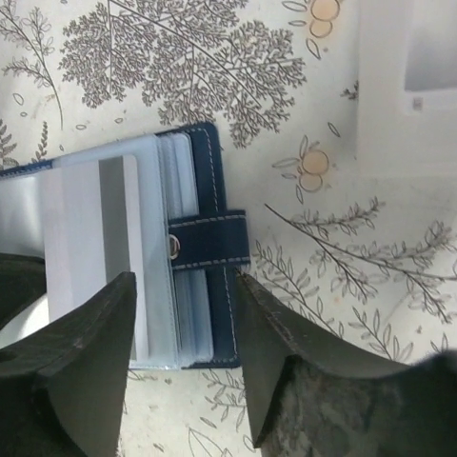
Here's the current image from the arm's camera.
Is the white credit card farther from the gripper's fingertips than 0.03 meters, taking the shortest straight path? yes
Straight-line check: does the card holder located at <195, 232> lie more than 0.01 meters from the fingertips? yes
